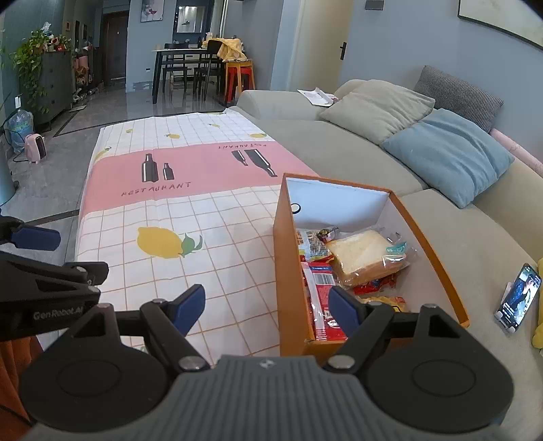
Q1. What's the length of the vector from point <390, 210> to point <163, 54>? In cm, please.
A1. About 335.5cm.

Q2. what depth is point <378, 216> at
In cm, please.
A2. About 47.0cm.

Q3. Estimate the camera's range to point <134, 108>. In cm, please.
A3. About 259.4cm.

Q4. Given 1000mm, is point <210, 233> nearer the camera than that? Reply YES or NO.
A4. YES.

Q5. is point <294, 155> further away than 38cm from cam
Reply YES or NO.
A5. YES.

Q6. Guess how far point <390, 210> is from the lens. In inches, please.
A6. About 17.1in.

